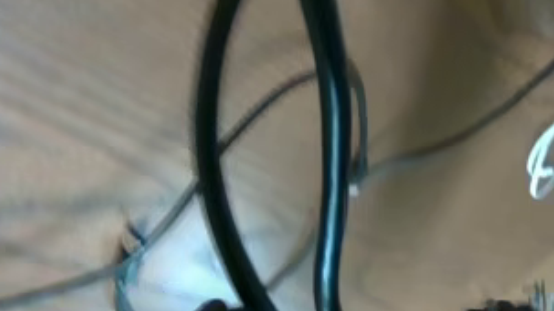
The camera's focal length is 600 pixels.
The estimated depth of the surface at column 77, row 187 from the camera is 290 millimeters.
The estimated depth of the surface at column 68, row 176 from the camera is 284 millimeters.
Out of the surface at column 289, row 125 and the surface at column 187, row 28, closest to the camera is the surface at column 187, row 28.
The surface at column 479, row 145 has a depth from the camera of 469 millimeters.
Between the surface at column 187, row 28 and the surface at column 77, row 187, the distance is 92 millimeters.
